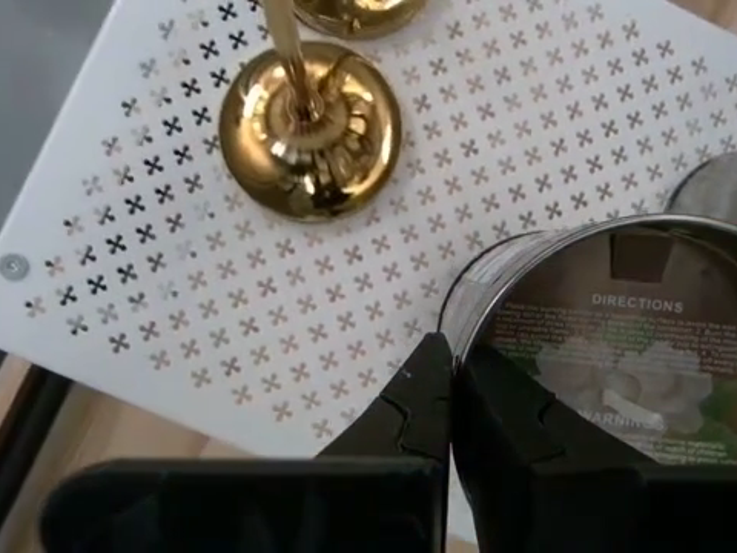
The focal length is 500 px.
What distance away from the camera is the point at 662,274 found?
0.11 meters

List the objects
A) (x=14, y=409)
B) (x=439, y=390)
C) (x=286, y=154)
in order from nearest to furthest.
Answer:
(x=439, y=390) < (x=286, y=154) < (x=14, y=409)

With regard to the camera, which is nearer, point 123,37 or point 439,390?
point 439,390

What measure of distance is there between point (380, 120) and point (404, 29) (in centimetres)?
4.2

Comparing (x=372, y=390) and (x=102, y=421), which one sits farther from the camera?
(x=102, y=421)

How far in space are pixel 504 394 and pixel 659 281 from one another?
5.6cm

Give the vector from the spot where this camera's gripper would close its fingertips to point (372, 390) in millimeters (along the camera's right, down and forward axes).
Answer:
(-17, 23, 78)

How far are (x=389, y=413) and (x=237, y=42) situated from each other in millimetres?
167

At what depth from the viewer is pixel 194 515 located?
0.120 feet

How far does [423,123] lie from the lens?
7.45 inches

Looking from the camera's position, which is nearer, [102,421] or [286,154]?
[286,154]

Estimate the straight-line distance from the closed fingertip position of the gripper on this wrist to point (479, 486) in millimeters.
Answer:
31

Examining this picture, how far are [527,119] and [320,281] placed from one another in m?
0.10

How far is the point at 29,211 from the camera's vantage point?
0.18 metres

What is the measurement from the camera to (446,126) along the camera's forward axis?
189mm

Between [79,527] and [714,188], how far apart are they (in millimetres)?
200

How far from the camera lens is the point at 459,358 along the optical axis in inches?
3.60

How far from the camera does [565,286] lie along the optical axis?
10.9 cm

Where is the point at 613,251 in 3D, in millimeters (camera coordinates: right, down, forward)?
(55, -6, 108)

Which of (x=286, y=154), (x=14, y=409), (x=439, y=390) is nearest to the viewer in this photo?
(x=439, y=390)

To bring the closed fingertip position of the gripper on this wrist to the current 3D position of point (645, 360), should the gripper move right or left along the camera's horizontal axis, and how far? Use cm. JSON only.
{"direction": "right", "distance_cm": 4.5}

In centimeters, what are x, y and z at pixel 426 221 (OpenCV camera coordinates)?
(2.2, -2.1, 18.9)

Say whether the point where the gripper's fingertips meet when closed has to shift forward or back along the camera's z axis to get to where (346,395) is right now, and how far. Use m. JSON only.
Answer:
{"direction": "forward", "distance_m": 0.078}

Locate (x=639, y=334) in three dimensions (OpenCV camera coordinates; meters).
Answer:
(0.062, 0.013, 0.108)

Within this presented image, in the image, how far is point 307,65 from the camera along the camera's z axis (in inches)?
6.97

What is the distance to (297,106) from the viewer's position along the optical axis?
0.16 metres

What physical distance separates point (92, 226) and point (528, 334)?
0.16m
